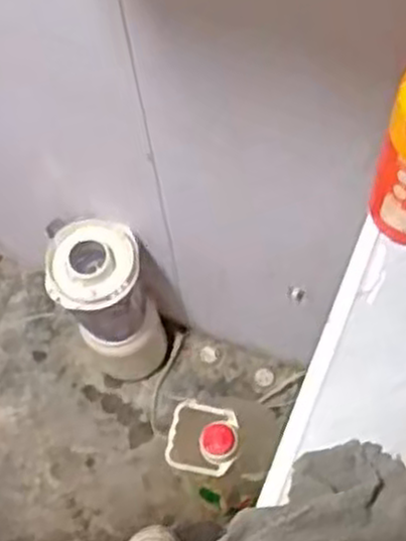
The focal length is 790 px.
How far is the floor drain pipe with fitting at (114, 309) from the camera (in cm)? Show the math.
Endpoints: (80, 219), (129, 382)
Real size ≈ 25.5 cm
Size in the image = sqrt((129 - 80)^2 + (382 - 219)^2) = 170 px
Depth = focal length * real size / size in the image = 790 * 25.5 / 170 = 118.5 cm
